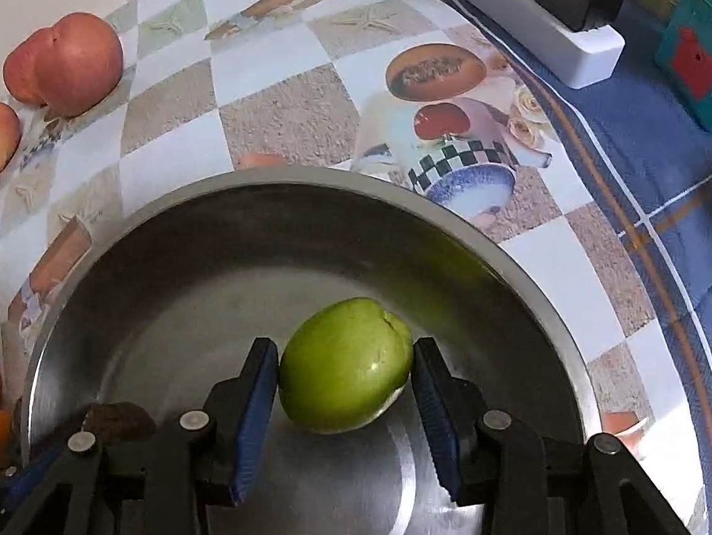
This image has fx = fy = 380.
(1) Planning a pinch grasp: is the green fruit at (347,361) narrower than the 5 centimetres finger gap?
Solution: Yes
(2) From the camera, how far is the green fruit at (347,361)? A rough figure will do. Write numbers in words.
Solution: Eleven centimetres
(3) What distance separates the steel bowl at (347,532) from the camera? A rough figure will do. Write numbers in words.
Solution: Twelve centimetres
